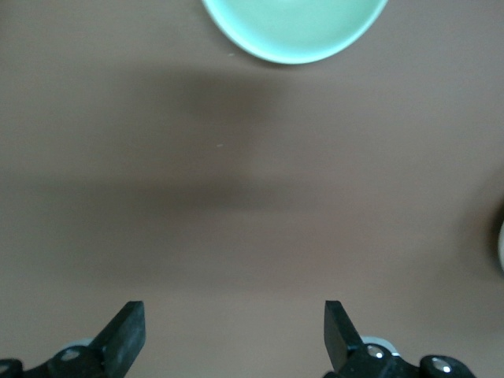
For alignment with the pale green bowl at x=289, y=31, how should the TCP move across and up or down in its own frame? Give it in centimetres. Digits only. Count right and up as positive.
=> [+3.8, +18.3]
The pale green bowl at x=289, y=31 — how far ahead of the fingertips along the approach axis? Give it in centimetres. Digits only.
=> 9.5
